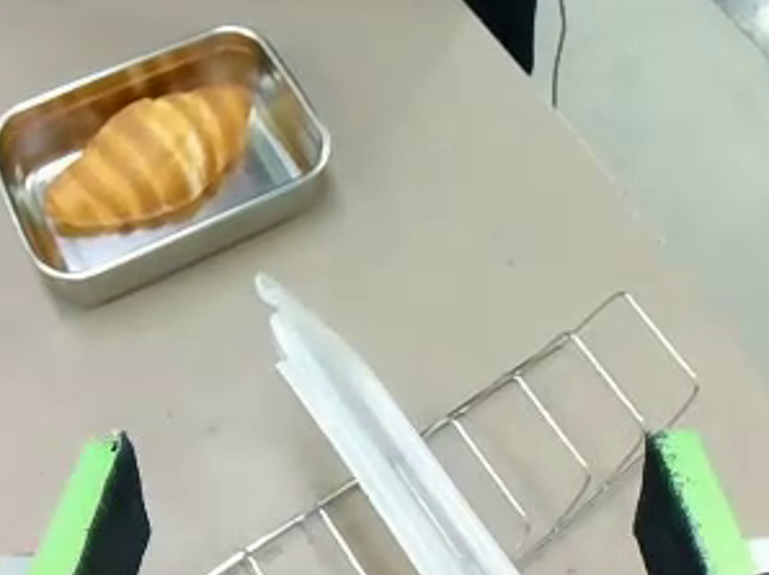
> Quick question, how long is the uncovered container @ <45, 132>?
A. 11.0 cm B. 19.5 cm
B.
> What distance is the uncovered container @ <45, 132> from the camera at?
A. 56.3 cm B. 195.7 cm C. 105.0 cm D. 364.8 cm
A.
